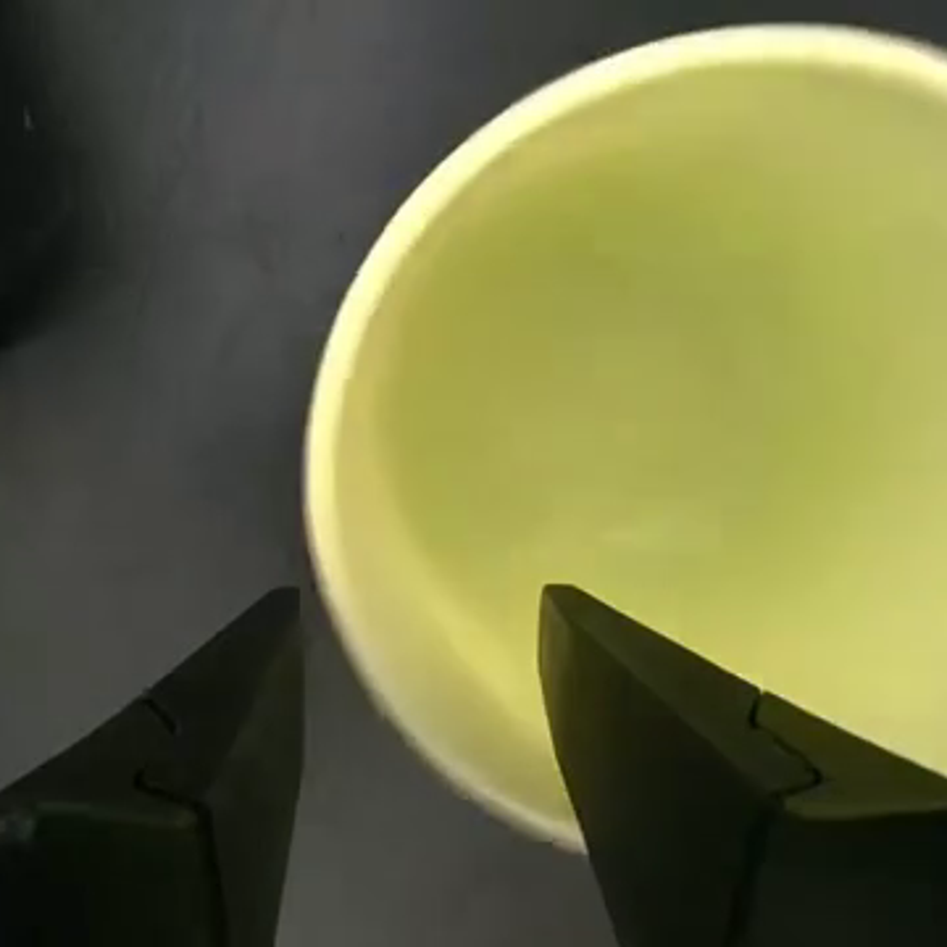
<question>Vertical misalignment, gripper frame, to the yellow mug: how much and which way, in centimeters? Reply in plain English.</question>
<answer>In the gripper's frame, the yellow mug's up/down displacement from the approach line is 2.6 cm up.</answer>
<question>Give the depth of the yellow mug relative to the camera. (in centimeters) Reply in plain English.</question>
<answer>In this image, the depth of the yellow mug is roughly 13.3 cm.</answer>
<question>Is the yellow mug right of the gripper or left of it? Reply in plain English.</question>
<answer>Relative to the gripper, the yellow mug is on the right.</answer>
